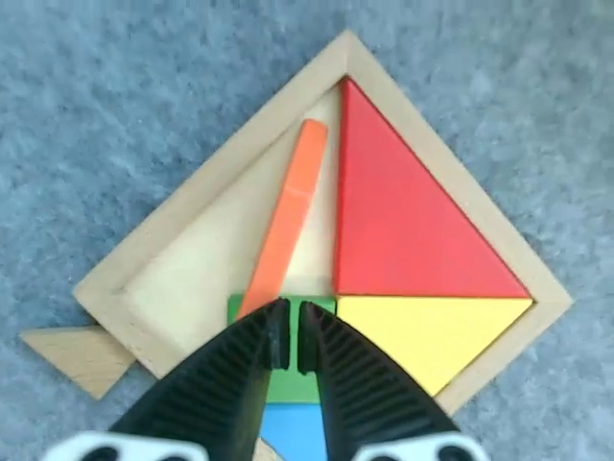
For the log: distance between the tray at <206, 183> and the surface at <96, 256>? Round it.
About 5 centimetres
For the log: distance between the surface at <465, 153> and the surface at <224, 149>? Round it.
About 8 centimetres
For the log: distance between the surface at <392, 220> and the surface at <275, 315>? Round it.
About 5 centimetres
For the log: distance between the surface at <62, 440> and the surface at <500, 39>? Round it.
About 21 centimetres
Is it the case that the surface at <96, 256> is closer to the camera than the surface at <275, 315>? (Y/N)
N
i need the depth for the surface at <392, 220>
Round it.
About 15 centimetres
